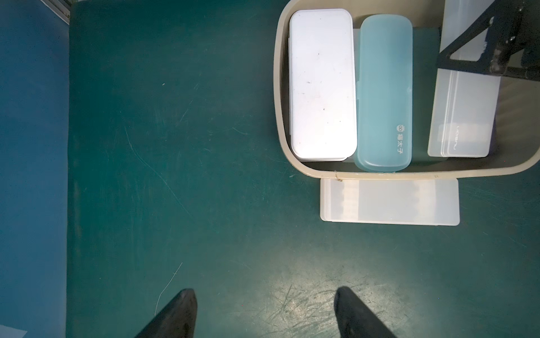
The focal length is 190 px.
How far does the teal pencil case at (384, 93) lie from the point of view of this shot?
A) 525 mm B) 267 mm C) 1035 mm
B
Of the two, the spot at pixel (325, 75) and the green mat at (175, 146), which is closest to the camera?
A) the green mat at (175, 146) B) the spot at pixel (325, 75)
B
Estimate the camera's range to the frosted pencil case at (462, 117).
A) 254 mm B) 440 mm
A
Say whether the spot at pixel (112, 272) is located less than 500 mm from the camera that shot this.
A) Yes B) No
A
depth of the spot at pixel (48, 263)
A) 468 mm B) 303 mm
B
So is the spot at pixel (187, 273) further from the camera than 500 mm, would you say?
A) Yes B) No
B
